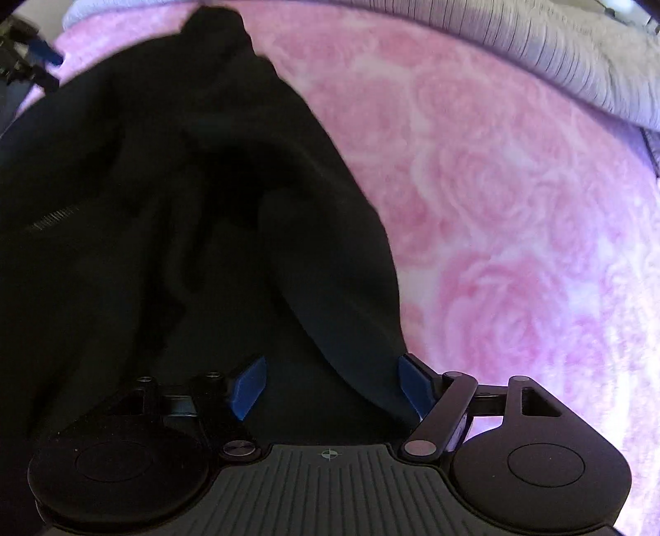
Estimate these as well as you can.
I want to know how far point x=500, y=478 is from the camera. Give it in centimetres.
4.5cm.
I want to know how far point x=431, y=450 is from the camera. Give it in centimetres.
5.7cm.
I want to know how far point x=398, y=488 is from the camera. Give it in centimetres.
4.6cm.
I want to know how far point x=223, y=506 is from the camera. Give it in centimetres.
4.0cm.
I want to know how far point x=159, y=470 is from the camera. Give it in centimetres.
4.5cm.
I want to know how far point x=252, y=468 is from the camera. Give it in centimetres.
5.1cm.
